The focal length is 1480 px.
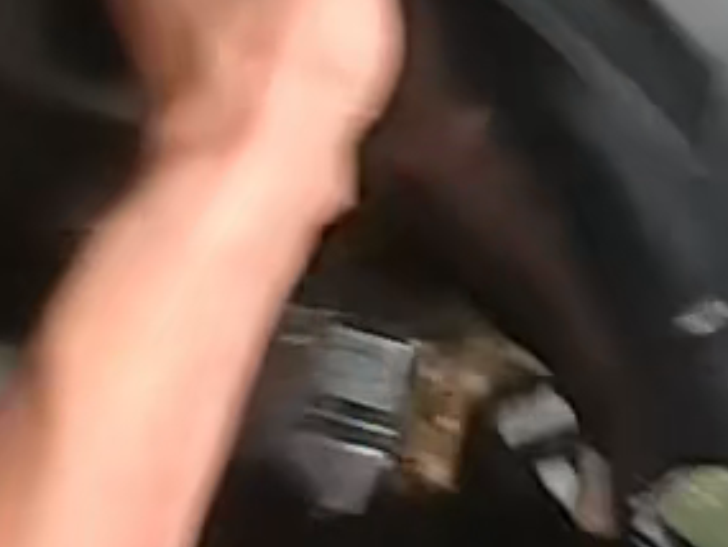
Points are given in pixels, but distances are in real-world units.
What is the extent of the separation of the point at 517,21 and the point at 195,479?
0.450ft

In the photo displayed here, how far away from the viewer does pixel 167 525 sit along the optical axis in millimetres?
364

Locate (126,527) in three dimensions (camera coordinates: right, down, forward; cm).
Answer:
(-5.4, 5.8, 35.0)

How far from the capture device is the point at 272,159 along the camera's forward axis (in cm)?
36.9

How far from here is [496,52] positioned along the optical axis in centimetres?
36.7

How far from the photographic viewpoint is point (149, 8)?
37.7cm

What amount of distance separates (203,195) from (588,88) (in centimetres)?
9.7

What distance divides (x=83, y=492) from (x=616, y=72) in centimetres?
16.2

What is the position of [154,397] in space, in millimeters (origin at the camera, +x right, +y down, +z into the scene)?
(-49, 29, 356)

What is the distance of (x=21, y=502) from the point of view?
340mm

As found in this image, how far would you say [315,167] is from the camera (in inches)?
14.89

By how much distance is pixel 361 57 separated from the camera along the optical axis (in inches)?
14.82

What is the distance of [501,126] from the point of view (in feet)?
1.216

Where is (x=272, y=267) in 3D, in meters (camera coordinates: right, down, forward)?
(-0.023, -0.002, 0.378)

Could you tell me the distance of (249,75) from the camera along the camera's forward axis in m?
0.370

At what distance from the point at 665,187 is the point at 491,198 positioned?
0.146 feet
